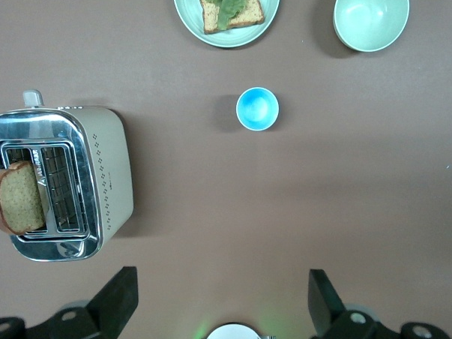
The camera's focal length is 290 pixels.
From the wrist cam's viewpoint, getting the tool on the toaster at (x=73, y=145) means going up.
The forward offset of the toaster from the gripper's fingertips along the tool axis is 11.1 in.
Relative to the gripper, the toaster is on the left.
